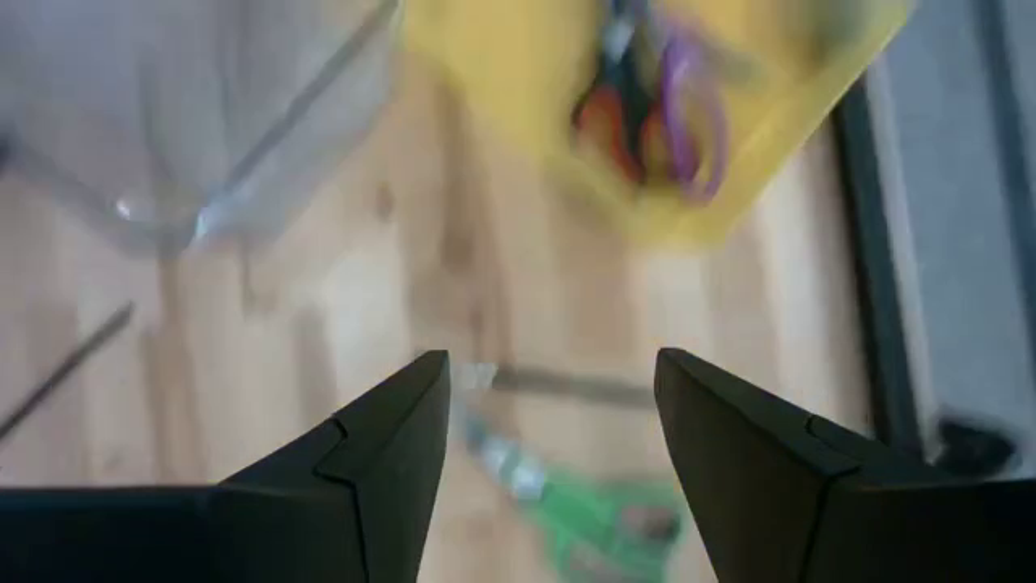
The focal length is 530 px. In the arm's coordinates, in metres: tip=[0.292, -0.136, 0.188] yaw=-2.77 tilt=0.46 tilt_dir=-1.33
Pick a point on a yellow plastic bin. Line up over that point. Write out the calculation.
Yellow plastic bin: pixel (512, 47)
Where the gripper would land: (512, 353)
Gap right in the picture ≈ -0.001 m
Gap up in the picture ≈ 0.181 m
Picture right, in the arm's axes = (cos(yaw), sin(yaw)) = (cos(-2.77), sin(-2.77)) = (-0.932, -0.363)
Picture up, in the arm's axes = (-sin(yaw), cos(yaw)) = (0.363, -0.932)
Move = gap right × picture right + gap up × picture up = -0.001 × (-0.932, -0.363) + 0.181 × (0.363, -0.932) = (0.067, -0.168) m
Target = tip + move = (0.292, -0.136) + (0.067, -0.168) = (0.359, -0.304) m
Length of the move = √(0.067² + (-0.168)²) = 0.181 m
Already lined up (within 0.02 m)? 0.181 ≥ 0.02, so no
